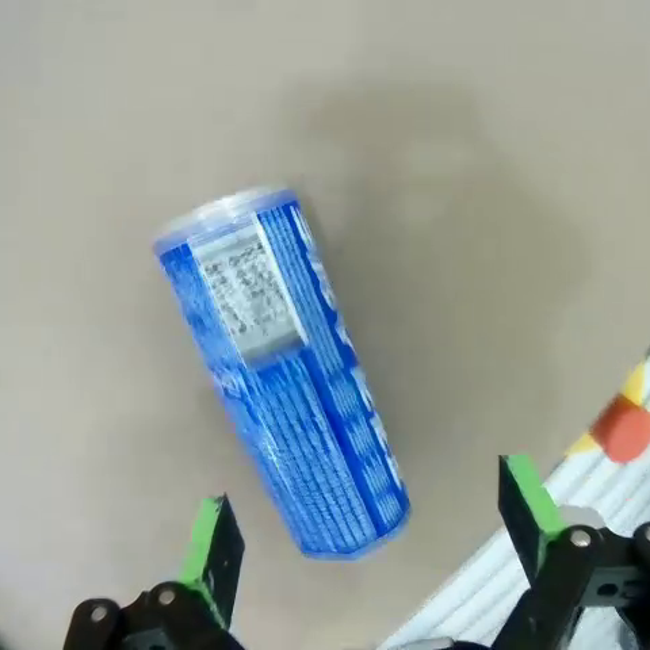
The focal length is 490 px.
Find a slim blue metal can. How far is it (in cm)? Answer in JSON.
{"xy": [283, 367], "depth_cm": 15.5}
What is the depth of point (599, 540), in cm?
9.3
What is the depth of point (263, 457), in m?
0.17
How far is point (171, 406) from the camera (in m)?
0.21
